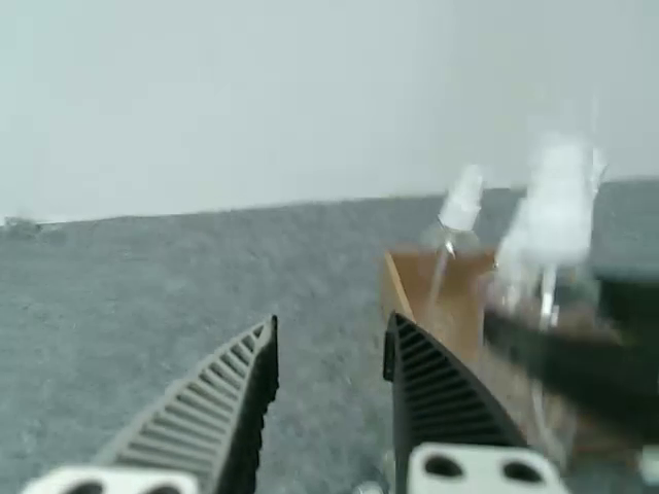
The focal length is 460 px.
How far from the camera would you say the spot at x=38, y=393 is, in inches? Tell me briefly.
The camera is separated from the spot at x=38, y=393 by 11.8 inches.
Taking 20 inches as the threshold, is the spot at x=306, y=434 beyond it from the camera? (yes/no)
no
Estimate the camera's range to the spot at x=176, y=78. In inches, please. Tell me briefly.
From where the picture was taken, the spot at x=176, y=78 is about 16.8 inches away.
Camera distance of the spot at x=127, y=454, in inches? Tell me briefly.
The range from the camera to the spot at x=127, y=454 is 3.1 inches.
